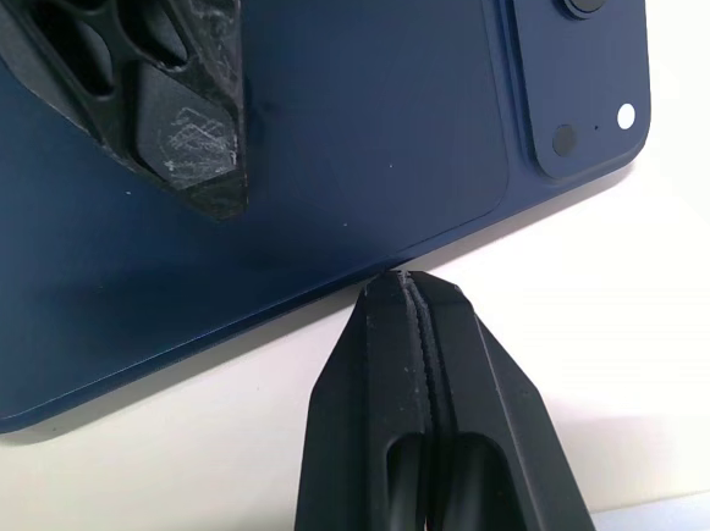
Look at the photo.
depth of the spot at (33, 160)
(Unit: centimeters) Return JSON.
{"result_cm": 7.5}
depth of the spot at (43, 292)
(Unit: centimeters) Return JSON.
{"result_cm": 8.2}
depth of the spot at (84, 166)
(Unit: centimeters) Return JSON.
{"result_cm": 7.7}
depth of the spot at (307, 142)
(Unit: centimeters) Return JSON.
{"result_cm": 8.9}
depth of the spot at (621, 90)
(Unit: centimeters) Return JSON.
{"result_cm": 12.3}
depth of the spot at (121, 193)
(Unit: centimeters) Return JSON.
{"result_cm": 8.0}
